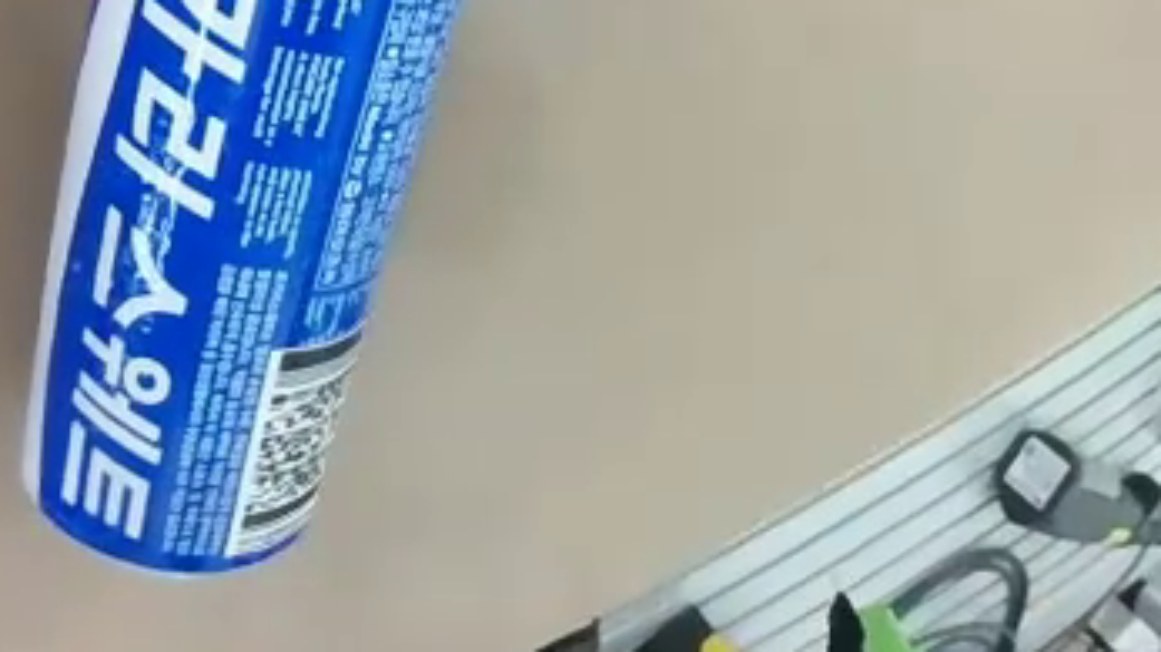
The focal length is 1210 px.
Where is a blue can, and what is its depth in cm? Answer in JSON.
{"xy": [269, 132], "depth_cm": 15.9}
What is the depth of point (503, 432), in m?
0.28
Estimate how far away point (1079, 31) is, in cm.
28.6
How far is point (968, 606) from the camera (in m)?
0.72
